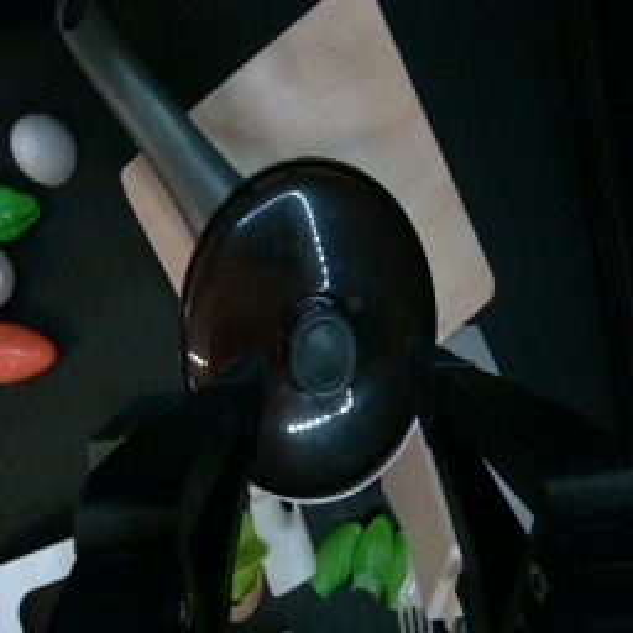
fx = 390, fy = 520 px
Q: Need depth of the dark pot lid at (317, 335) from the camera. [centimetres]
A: about 14 centimetres
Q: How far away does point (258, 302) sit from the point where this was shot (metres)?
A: about 0.16 metres
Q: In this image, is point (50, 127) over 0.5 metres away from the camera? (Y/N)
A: N
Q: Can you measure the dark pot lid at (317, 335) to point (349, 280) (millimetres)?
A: about 25 millimetres
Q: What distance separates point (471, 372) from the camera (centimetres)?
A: about 11 centimetres
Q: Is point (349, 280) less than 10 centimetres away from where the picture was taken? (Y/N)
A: N
